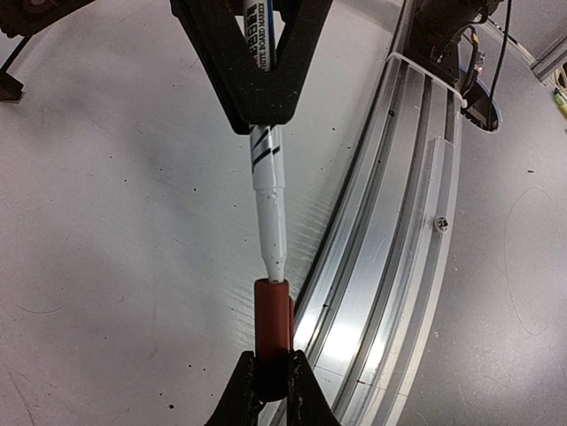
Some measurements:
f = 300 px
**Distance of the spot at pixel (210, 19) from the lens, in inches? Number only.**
3.0

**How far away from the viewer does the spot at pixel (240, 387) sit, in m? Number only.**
0.070

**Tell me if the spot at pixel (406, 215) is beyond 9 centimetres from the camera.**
yes

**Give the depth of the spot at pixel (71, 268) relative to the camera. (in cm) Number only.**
15.1

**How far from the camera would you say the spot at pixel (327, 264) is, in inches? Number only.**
7.0

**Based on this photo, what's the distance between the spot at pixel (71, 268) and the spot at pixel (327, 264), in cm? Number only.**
15.7

